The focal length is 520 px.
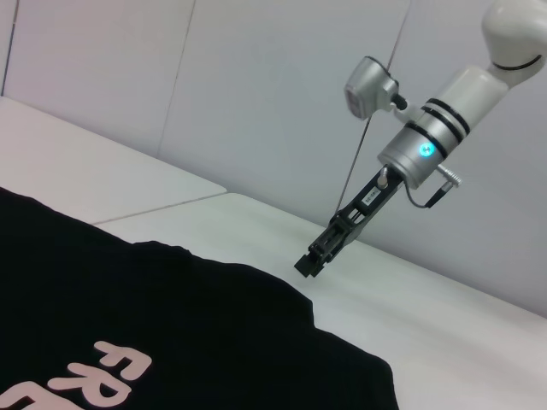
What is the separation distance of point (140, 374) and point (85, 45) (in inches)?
30.61

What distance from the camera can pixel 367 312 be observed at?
0.599m

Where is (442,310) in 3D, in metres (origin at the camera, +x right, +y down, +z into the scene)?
(0.227, 0.134, 0.682)

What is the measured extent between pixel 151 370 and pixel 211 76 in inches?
25.08

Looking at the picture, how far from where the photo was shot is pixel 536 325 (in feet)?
2.407

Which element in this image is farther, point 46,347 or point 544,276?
point 544,276

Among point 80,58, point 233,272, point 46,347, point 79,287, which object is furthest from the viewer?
point 80,58

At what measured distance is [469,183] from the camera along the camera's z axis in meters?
0.806

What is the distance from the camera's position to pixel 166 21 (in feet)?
3.006

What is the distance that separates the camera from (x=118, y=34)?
3.113 ft

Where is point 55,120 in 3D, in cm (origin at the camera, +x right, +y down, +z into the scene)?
(-40.6, -16.8, 100.5)

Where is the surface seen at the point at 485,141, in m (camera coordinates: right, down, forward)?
(0.326, -0.100, 0.789)

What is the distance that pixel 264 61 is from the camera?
874 millimetres

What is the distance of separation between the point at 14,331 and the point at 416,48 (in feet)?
2.186

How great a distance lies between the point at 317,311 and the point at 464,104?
0.257m

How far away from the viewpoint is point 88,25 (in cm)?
96.3

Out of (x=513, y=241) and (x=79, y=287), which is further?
(x=513, y=241)

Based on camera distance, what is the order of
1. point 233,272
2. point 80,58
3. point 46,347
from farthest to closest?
point 80,58 > point 233,272 > point 46,347

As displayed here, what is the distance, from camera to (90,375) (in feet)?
1.146

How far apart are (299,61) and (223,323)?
0.529 metres

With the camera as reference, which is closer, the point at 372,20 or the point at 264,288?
the point at 264,288

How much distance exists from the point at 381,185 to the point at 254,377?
22.8 cm

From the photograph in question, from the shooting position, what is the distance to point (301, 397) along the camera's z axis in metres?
0.393
